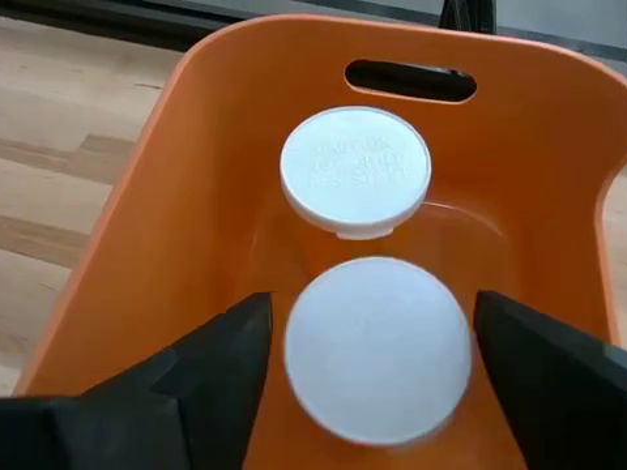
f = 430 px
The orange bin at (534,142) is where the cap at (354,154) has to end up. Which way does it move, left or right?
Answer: right
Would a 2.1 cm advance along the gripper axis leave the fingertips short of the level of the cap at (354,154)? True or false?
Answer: true
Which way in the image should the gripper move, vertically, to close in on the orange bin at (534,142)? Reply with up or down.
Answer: up
